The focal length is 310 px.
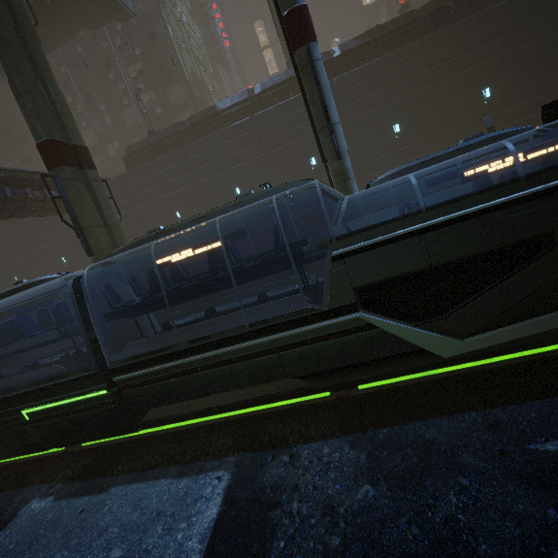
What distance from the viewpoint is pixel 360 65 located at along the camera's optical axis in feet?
70.4

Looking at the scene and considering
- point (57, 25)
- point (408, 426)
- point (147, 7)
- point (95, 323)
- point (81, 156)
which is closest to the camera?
point (408, 426)

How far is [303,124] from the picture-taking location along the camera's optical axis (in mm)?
22439

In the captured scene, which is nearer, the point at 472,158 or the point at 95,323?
the point at 95,323

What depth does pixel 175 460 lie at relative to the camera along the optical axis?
28.7 ft

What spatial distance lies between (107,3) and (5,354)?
30408 mm

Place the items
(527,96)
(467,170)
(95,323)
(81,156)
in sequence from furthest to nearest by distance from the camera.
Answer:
1. (527,96)
2. (81,156)
3. (95,323)
4. (467,170)

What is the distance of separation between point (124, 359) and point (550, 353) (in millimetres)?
10989

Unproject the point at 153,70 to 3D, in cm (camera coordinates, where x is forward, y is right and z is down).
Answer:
(3323, -1364, -2264)

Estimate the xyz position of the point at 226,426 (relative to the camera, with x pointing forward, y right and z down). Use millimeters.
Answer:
(9532, -1637, 4555)

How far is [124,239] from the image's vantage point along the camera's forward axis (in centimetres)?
1442

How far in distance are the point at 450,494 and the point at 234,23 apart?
311 feet

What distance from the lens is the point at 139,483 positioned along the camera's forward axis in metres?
8.31

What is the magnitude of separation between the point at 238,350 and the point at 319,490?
133 inches

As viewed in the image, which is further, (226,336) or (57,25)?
(57,25)

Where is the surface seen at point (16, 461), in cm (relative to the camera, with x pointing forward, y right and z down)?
(1138, -997, 691)

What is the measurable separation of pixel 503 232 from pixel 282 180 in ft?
63.1

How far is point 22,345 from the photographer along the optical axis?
8.86 meters

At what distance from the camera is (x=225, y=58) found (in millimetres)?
48014

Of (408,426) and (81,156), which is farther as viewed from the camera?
(81,156)

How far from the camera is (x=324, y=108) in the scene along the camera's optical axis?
9629mm

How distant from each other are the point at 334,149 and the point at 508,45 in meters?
18.6

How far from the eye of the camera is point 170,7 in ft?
117
